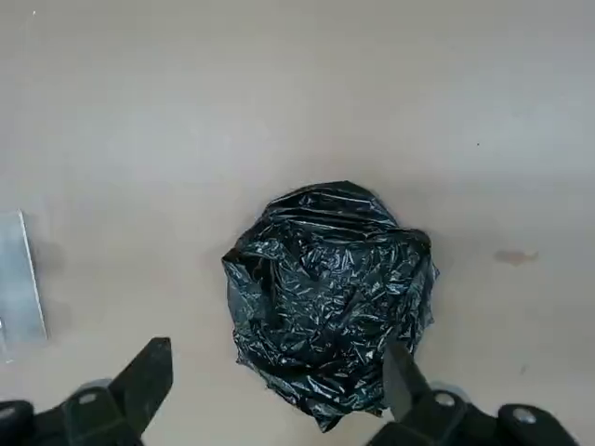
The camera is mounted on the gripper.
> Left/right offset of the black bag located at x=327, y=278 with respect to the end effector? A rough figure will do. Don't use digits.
Right by five centimetres.
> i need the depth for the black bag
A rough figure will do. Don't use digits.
Fifty-nine centimetres.
